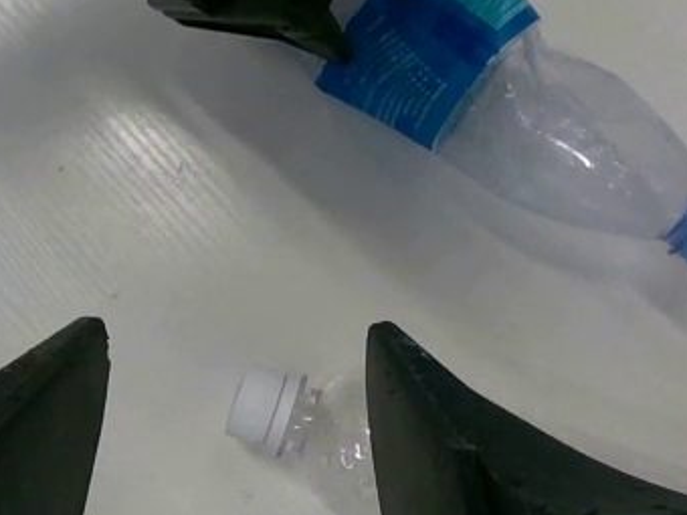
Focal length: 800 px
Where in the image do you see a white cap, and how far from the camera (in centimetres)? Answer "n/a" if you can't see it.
(271, 410), 28.7 centimetres
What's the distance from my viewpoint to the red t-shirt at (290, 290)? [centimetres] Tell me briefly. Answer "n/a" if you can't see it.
n/a
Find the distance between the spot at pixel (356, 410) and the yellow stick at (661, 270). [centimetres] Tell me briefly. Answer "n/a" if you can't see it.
n/a
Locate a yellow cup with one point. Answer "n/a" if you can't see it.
n/a
